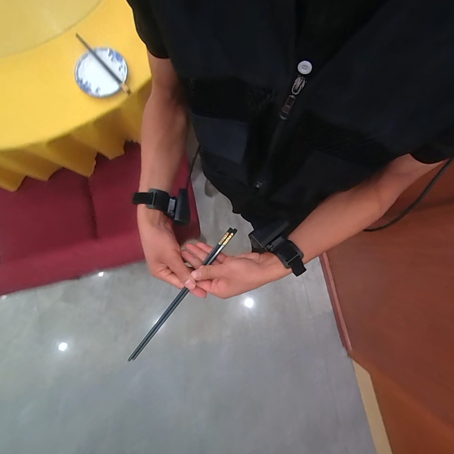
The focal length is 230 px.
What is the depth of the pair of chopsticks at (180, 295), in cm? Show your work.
Edges: (233, 228), (128, 361)
Physical span ≈ 29.0 cm
Apparent span = √((233 − 128)² + (361 − 228)²) = 169 px
Depth = focal length × physical span ÷ apparent span = 230 × 29.0 ÷ 169 = 39.5 cm
